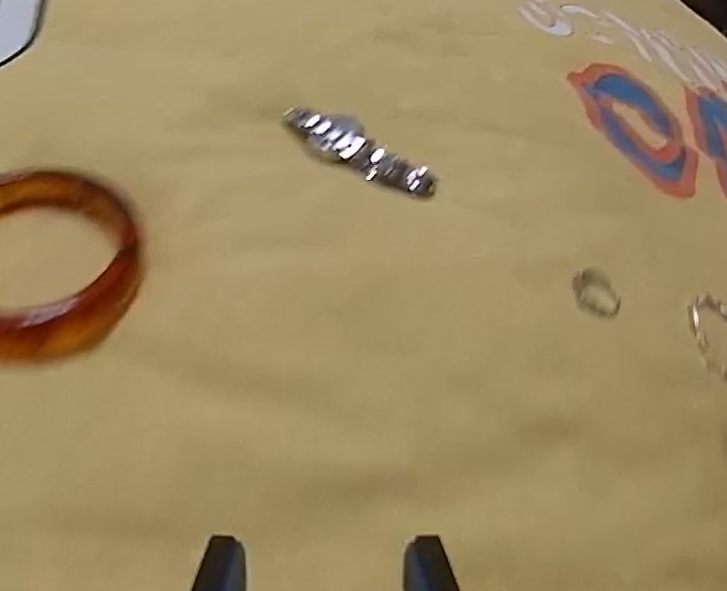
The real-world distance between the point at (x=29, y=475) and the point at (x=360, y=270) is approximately 11.8 cm.
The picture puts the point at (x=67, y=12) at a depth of 27.5 cm.
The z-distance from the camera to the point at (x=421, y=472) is 16.0 cm.
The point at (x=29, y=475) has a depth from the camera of 13.5 cm.
